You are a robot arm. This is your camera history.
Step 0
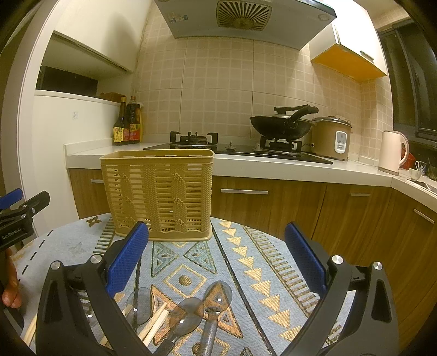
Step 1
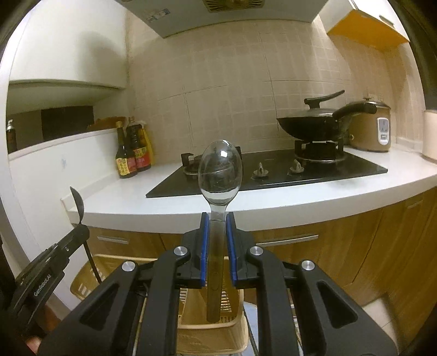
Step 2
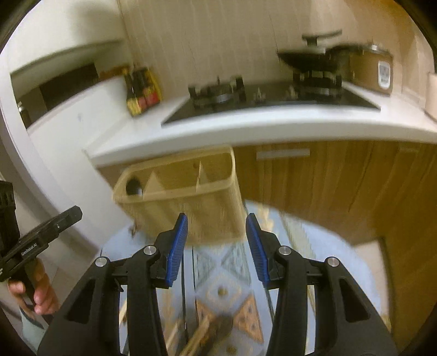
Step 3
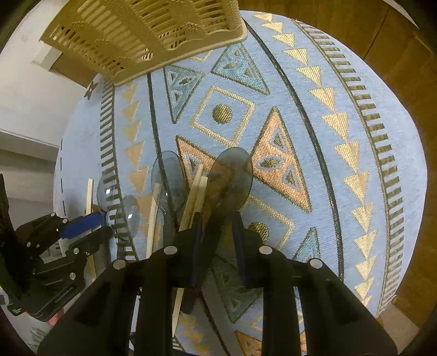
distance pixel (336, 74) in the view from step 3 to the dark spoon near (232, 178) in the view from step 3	0.151 metres
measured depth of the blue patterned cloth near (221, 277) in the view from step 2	0.238 metres
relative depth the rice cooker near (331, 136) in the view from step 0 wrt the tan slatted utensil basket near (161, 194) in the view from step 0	0.532 metres
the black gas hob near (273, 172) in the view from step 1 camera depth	0.455 metres
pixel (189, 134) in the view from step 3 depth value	0.145 metres
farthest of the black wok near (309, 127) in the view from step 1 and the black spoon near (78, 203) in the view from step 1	The black wok
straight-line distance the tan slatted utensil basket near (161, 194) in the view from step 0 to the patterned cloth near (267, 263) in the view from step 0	0.195 metres
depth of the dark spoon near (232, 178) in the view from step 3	0.133 metres
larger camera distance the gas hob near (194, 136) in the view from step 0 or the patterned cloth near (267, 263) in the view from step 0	The gas hob
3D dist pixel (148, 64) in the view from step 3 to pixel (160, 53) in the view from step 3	0.023 metres
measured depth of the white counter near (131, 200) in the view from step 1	0.439 metres
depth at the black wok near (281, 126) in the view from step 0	0.664 metres
